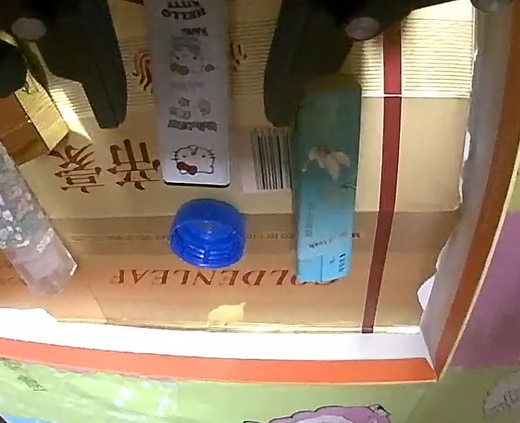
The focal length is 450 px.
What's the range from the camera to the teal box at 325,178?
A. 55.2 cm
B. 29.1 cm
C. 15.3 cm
C
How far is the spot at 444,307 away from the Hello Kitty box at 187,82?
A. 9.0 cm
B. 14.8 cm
B
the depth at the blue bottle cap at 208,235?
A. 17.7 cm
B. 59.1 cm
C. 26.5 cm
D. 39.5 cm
A
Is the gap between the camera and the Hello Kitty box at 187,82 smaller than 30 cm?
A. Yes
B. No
A
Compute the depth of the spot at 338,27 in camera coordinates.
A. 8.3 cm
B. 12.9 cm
A
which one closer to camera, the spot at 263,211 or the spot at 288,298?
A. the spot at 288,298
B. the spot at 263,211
B
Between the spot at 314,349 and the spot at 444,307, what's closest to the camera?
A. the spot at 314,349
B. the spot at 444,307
B
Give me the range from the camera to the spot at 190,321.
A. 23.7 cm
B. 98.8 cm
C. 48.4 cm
A
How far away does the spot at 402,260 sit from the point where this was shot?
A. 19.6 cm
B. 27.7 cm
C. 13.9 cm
A
